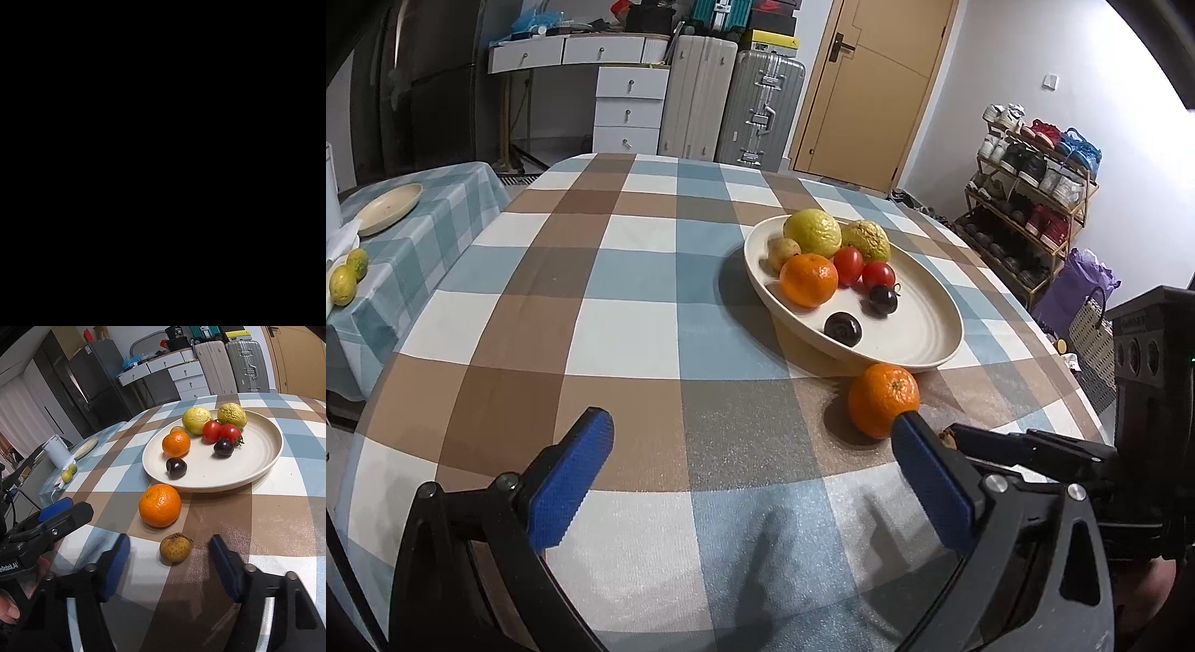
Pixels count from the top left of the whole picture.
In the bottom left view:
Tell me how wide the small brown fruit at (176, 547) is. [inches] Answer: 1.0
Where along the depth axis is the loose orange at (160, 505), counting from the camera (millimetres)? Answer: 135
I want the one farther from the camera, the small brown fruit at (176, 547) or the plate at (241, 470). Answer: plate
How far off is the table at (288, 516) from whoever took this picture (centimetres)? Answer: 11.1
